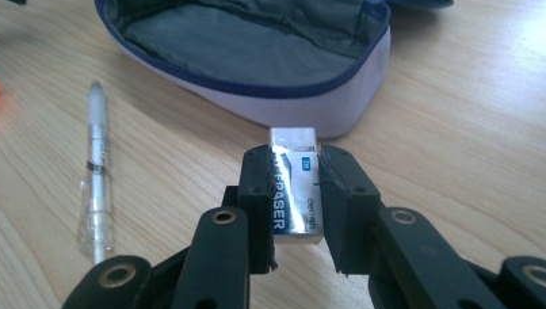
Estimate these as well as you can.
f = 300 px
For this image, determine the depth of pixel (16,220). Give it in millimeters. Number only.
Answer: 158
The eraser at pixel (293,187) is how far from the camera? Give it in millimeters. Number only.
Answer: 89
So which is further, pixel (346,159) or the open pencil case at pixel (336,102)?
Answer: open pencil case at pixel (336,102)
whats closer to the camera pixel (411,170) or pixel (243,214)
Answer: pixel (243,214)
